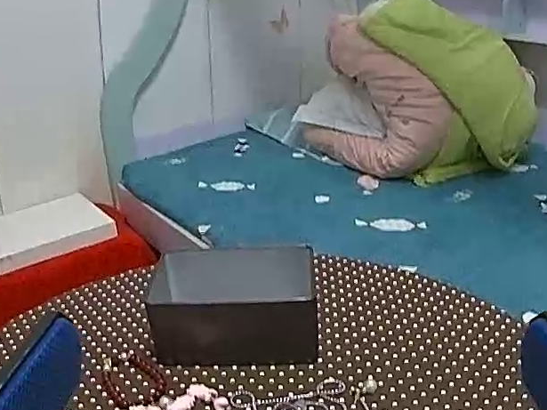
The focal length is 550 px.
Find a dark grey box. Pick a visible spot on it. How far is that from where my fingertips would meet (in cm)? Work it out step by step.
Where the fingertips would meet: at (304, 314), depth ≈ 12.9 cm
Dark grey box: at (219, 308), depth ≈ 43.1 cm
Ahead = object depth - fingertip depth = 43.1 - 12.9 = 30.2 cm
Right of the fingertips ≈ -6.6 cm
Down from the fingertips ≈ 8.0 cm
Total distance = √(ahead² + right² + down²) = √(30.2² + (-6.6)² + 8.0²) = 31.9 cm
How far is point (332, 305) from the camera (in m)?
0.537
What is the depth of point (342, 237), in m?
1.282
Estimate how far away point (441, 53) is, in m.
1.535
